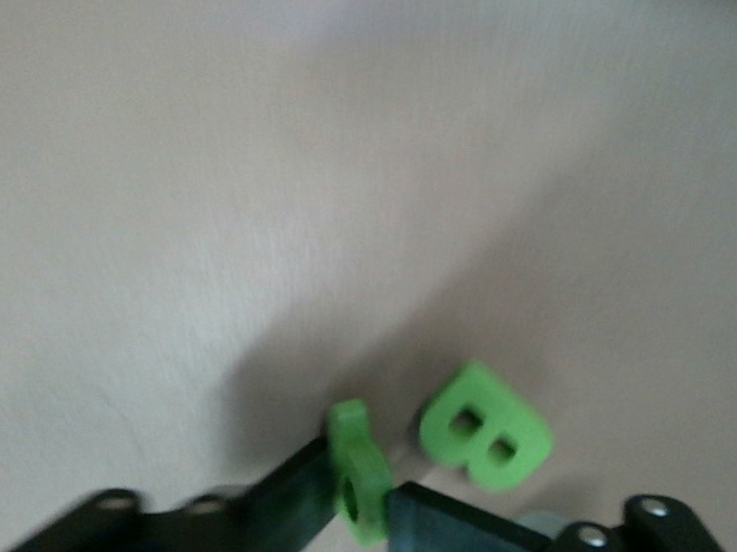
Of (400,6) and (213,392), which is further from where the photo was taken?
(213,392)

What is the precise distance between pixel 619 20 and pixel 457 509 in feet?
0.39

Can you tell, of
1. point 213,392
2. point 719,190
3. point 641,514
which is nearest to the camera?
point 641,514

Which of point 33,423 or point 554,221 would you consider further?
point 33,423

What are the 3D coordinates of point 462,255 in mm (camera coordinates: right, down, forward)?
(24, -5, 138)

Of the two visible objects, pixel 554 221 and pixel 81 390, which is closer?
pixel 554 221

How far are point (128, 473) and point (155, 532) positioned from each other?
0.06 meters

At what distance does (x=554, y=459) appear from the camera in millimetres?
146

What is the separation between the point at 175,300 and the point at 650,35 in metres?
0.14

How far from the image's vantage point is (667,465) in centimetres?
14.2

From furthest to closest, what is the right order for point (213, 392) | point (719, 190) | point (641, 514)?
1. point (213, 392)
2. point (719, 190)
3. point (641, 514)

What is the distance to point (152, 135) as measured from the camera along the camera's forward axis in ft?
0.46

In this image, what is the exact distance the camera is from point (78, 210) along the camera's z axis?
147mm

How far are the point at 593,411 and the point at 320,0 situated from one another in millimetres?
125

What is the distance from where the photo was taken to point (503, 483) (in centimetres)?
14.1

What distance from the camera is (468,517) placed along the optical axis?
0.380ft

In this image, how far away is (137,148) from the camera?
0.466 ft

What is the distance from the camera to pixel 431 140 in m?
0.13

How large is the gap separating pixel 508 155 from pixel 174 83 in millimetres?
85

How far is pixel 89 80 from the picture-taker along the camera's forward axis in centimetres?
14.0

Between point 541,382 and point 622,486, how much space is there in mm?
38

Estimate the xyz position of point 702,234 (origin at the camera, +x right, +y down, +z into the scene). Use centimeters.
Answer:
(8.3, -1.0, 13.0)

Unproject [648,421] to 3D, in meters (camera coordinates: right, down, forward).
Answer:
(0.074, 0.039, 0.141)
